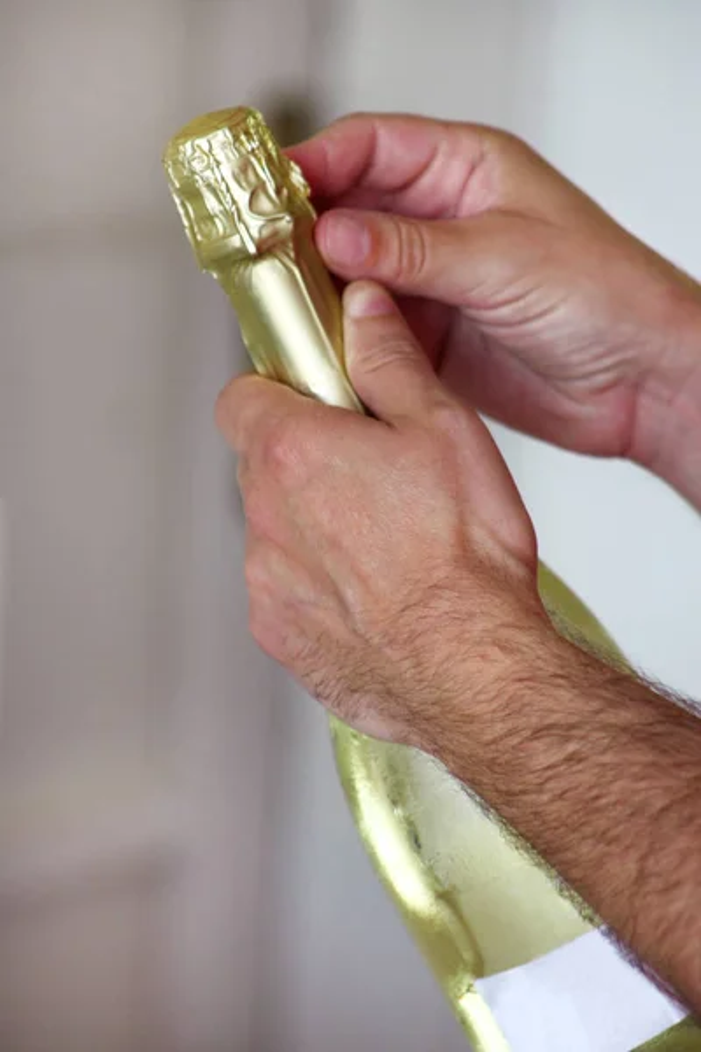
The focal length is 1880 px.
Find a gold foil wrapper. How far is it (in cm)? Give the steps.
Position in the image: (260, 249)
Edges: (204, 120), (330, 404)
Size in the image = sqrt((330 - 204)^2 + (404 - 120)^2) = 311 px
Actual size: about 9.8 cm
Depth = focal length * actual size / size in the image = 1880 * 9.8 / 311 = 59.2 cm
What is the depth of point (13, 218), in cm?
69.7
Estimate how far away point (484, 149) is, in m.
0.743
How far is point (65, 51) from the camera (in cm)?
68.9
